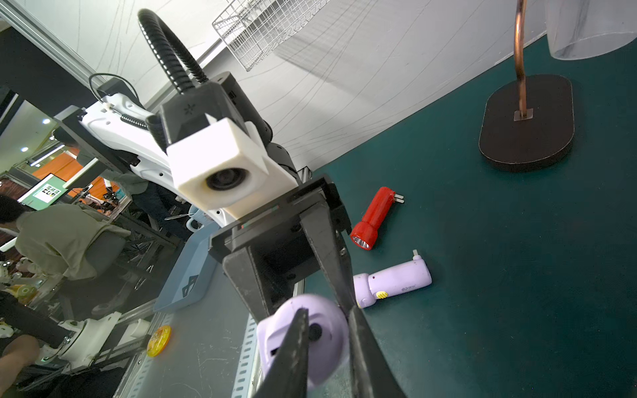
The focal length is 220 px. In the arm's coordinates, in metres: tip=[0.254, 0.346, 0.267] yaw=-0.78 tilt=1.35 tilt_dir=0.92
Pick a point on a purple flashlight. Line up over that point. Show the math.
Purple flashlight: at (408, 277)
Going straight down, the gripper lands at: (334, 328)
Gap right in the image ~ 0.009 m
Gap up in the image ~ 0.129 m
Image right, in the arm's axes = (cos(yaw), sin(yaw)) = (cos(-0.78), sin(-0.78)) = (0.711, -0.703)
Image up, in the arm's axes = (-sin(yaw), cos(yaw)) = (0.703, 0.711)
Move = gap right * image right + gap up * image up = 0.009 * (0.711, -0.703) + 0.129 * (0.703, 0.711) = (0.097, 0.085) m
Target = tip + move = (0.254, 0.346) + (0.097, 0.085) = (0.351, 0.431) m
Length of the move = sqrt(0.097**2 + 0.085**2) = 0.129 m
Lined up before the move (within 0.02 m)? 0.129 >= 0.02, so no
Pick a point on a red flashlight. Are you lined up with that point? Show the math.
Red flashlight: at (363, 235)
Going straight down, the gripper lands at: (334, 328)
Gap right in the image ~ -0.047 m (measured in the arm's xy plane; from this camera angle, the point appears right of the landing spot)
Gap up in the image ~ 0.221 m
Image right, in the arm's axes = (cos(yaw), sin(yaw)) = (cos(-0.78), sin(-0.78)) = (0.711, -0.703)
Image up, in the arm's axes = (-sin(yaw), cos(yaw)) = (0.703, 0.711)
Move = gap right * image right + gap up * image up = -0.047 * (0.711, -0.703) + 0.221 * (0.703, 0.711) = (0.122, 0.190) m
Target = tip + move = (0.254, 0.346) + (0.122, 0.190) = (0.376, 0.536) m
Length of the move = sqrt(0.122**2 + 0.190**2) = 0.226 m
Lined up (within 0.02 m)? 0.226 >= 0.02, so no
